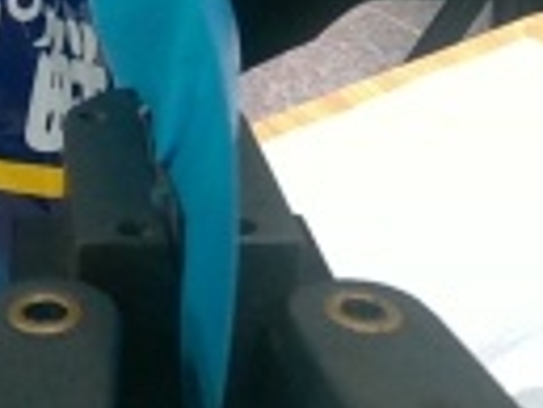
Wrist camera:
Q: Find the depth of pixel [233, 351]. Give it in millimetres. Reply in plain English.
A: The range from the camera to pixel [233, 351] is 84 mm.
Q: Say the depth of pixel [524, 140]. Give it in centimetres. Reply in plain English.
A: Measured from the camera, pixel [524, 140] is 45.9 cm away.
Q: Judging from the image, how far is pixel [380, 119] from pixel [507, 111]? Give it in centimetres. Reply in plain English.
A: Pixel [507, 111] lies at a distance from pixel [380, 119] of about 5.9 cm.
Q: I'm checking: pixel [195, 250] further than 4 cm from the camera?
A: Yes.
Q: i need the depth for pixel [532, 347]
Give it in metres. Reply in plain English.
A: Pixel [532, 347] has a depth from the camera of 0.364 m.
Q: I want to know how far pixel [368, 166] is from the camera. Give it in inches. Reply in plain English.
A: Pixel [368, 166] lies at roughly 17.7 in from the camera.
